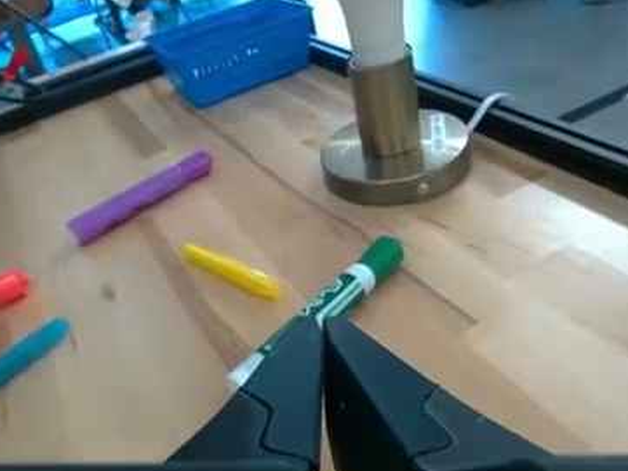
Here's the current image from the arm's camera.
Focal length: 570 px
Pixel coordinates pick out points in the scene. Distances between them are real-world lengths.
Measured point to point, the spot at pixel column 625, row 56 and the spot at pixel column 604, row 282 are 2610 millimeters apart.
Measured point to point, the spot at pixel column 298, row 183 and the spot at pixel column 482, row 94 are 152 millimeters apart.
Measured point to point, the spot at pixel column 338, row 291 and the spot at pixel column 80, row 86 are 483 millimeters apart.
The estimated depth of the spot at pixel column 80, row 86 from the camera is 627 millimeters.
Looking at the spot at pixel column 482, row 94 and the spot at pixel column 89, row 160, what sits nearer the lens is the spot at pixel column 482, row 94.
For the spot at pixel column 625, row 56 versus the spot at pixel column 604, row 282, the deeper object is the spot at pixel column 625, row 56.
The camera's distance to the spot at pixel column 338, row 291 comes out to 282 millimeters.
